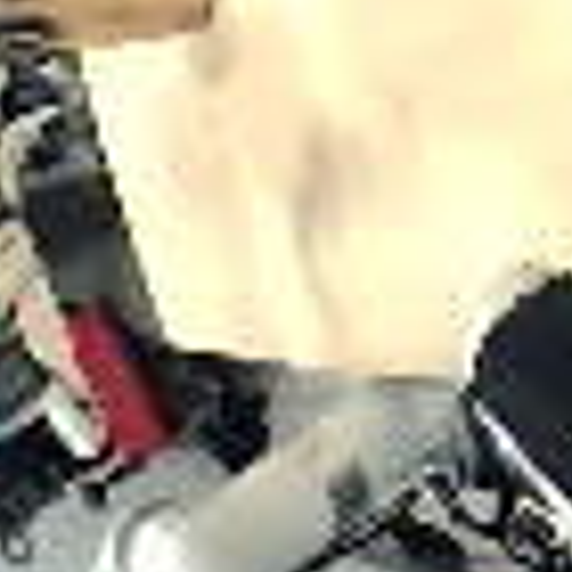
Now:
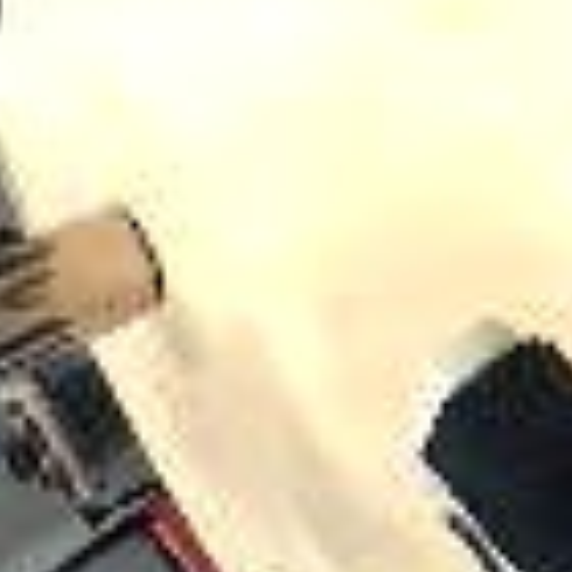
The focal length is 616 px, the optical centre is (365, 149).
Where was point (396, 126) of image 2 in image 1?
out of view
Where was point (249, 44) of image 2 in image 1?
out of view
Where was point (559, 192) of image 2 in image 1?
out of view
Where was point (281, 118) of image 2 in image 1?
out of view
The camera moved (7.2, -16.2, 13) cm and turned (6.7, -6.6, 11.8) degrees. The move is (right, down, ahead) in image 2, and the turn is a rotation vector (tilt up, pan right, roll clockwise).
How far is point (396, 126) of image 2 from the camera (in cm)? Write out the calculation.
Match in image 1: out of view, so can't triangulate
Depth ≈ 26.9 cm
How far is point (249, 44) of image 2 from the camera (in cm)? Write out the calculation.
Match in image 1: out of view, so can't triangulate
Depth ≈ 32.5 cm
